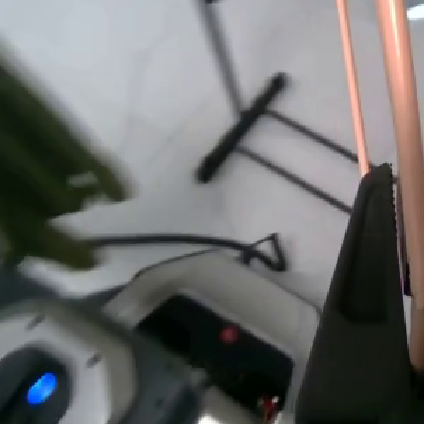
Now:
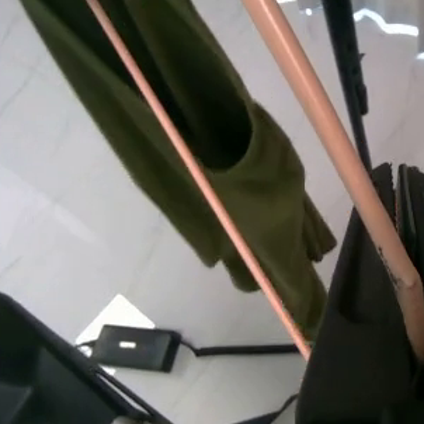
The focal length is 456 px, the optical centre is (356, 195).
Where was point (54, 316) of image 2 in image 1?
out of view
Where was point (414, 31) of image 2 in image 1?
out of view
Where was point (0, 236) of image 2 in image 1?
out of view
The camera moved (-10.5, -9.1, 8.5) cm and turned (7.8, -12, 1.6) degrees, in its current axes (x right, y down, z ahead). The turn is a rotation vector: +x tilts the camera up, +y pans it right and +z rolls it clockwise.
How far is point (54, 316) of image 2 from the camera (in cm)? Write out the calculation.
Match in image 1: out of view, so can't triangulate
Depth by eye: about 124.4 cm
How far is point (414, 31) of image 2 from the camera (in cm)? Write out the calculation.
Match in image 1: out of view, so can't triangulate
Depth by eye: about 161.1 cm
